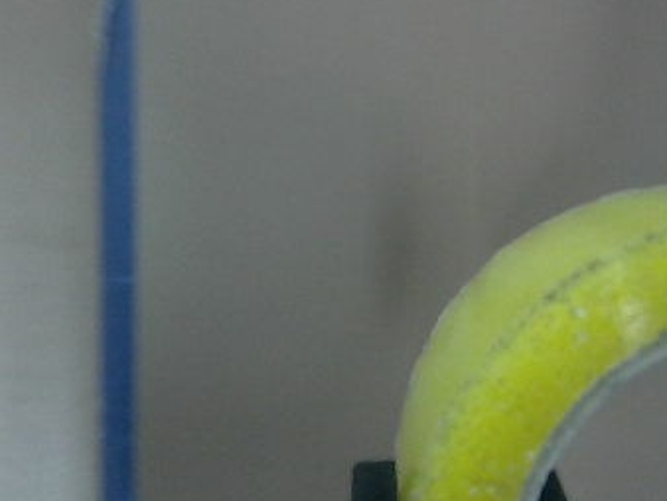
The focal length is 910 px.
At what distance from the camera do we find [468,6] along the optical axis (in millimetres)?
281

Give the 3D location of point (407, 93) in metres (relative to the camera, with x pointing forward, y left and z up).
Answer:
(0.286, -0.023, 0.050)

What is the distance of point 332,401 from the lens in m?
0.30

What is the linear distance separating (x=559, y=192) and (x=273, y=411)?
0.12m

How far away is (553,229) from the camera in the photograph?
0.560 feet

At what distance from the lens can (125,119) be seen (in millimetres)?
287

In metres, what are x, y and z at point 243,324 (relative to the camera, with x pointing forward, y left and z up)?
(0.299, 0.029, -0.024)

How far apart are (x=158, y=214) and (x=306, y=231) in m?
0.05

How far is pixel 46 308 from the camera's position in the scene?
0.979ft

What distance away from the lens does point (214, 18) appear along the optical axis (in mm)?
282

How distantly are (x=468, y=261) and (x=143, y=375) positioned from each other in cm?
11.2

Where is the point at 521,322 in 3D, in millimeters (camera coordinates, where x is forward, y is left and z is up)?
(147, -30, -12)

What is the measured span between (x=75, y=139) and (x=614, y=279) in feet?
0.64

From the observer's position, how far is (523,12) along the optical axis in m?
0.28

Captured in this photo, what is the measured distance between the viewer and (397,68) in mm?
285

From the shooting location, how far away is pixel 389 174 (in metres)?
0.29

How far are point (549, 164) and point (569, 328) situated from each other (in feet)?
0.51

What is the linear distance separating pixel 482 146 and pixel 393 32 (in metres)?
0.05
